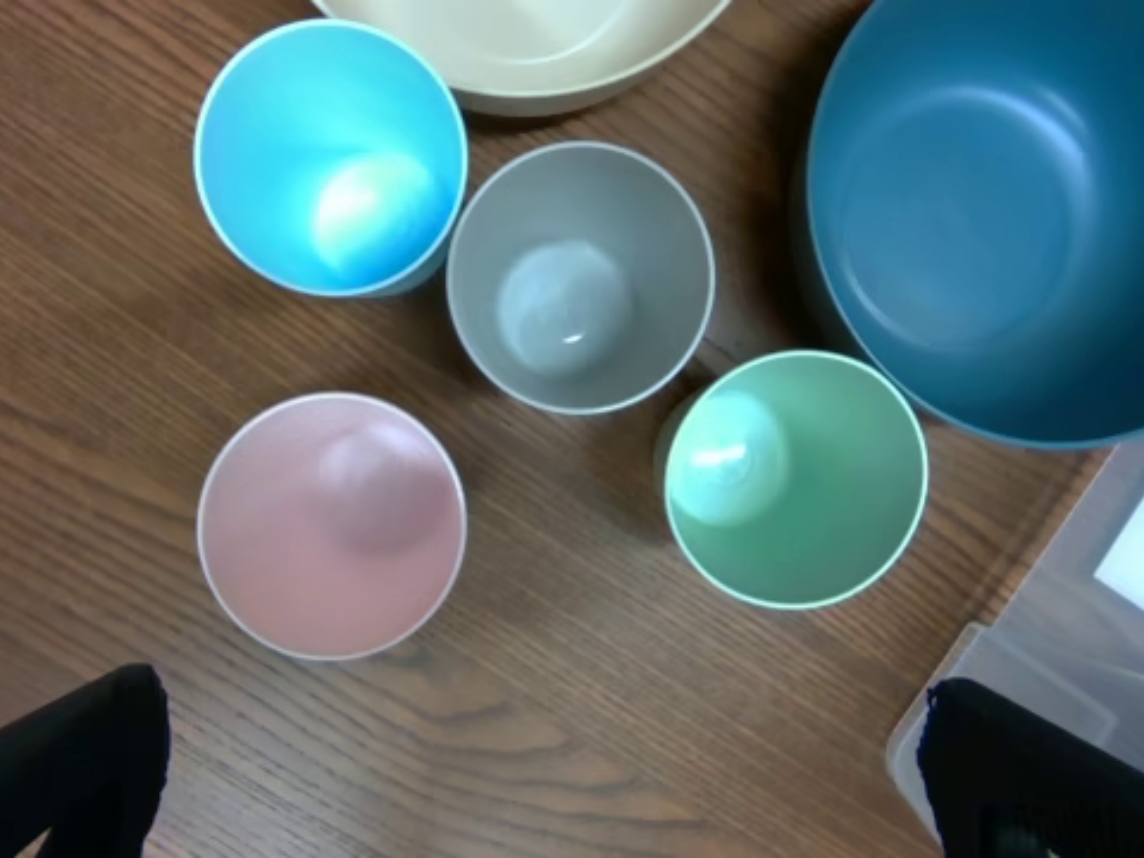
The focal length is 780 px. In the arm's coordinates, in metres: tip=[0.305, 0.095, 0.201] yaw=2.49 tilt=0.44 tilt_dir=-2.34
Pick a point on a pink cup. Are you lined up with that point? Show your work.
Pink cup: pixel (330, 525)
Where the gripper would land: (522, 505)
Gap right in the picture ≈ -0.072 m
Gap up in the picture ≈ -0.006 m
Picture right, in the arm's axes = (cos(yaw), sin(yaw)) = (cos(2.49), sin(2.49)) = (-0.795, 0.606)
Picture up, in the arm's axes = (-sin(yaw), cos(yaw)) = (-0.606, -0.795)
Move = gap right * picture right + gap up * picture up = -0.072 * (-0.795, 0.606) + (-0.006) * (-0.606, -0.795) = (0.061, -0.039) m
Goal = tip + move = (0.305, 0.095) + (0.061, -0.039) = (0.366, 0.056) m
Length of the move = sqrt(0.061^2 + (-0.039)^2) = 0.072 m
Lined up (within 0.02 m)? 0.072 >= 0.02, so no
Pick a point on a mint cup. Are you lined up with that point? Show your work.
Mint cup: pixel (799, 480)
Where the gripper would land: (522, 505)
Gap right in the picture ≈ 0.107 m
Gap up in the picture ≈ 0.011 m
Picture right, in the arm's axes = (cos(yaw), sin(yaw)) = (cos(2.49), sin(2.49)) = (-0.795, 0.606)
Picture up, in the arm's axes = (-sin(yaw), cos(yaw)) = (-0.606, -0.795)
Move = gap right * picture right + gap up * picture up = 0.107 * (-0.795, 0.606) + 0.011 * (-0.606, -0.795) = (-0.092, 0.056) m
Goal = tip + move = (0.305, 0.095) + (-0.092, 0.056) = (0.213, 0.151) m
Length of the move = sqrt((-0.092)^2 + 0.056^2) = 0.108 m
Lined up (within 0.02 m)? 0.108 >= 0.02, so no
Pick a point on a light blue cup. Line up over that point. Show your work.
Light blue cup: pixel (330, 153)
Where the gripper would land: (522, 505)
Gap right in the picture ≈ -0.071 m
Gap up in the picture ≈ 0.132 m
Picture right, in the arm's axes = (cos(yaw), sin(yaw)) = (cos(2.49), sin(2.49)) = (-0.795, 0.606)
Picture up, in the arm's axes = (-sin(yaw), cos(yaw)) = (-0.606, -0.795)
Move = gap right * picture right + gap up * picture up = -0.071 * (-0.795, 0.606) + 0.132 * (-0.606, -0.795) = (-0.024, -0.148) m
Goal = tip + move = (0.305, 0.095) + (-0.024, -0.148) = (0.281, -0.053) m
Length of the move = sqrt((-0.024)^2 + (-0.148)^2) = 0.150 m
Lined up to begin with (within 0.02 m)? 0.150 >= 0.02, so no
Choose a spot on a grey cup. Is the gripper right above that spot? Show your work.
Grey cup: pixel (577, 275)
Where the gripper would land: (522, 505)
Gap right in the picture ≈ 0.021 m
Gap up in the picture ≈ 0.091 m
Picture right, in the arm's axes = (cos(yaw), sin(yaw)) = (cos(2.49), sin(2.49)) = (-0.795, 0.606)
Picture up, in the arm's axes = (-sin(yaw), cos(yaw)) = (-0.606, -0.795)
Move = gap right * picture right + gap up * picture up = 0.021 * (-0.795, 0.606) + 0.091 * (-0.606, -0.795) = (-0.072, -0.060) m
Goal = tip + move = (0.305, 0.095) + (-0.072, -0.060) = (0.233, 0.035) m
Length of the move = sqrt((-0.072)^2 + (-0.060)^2) = 0.094 m
Lined up (within 0.02 m)? 0.094 >= 0.02, so no
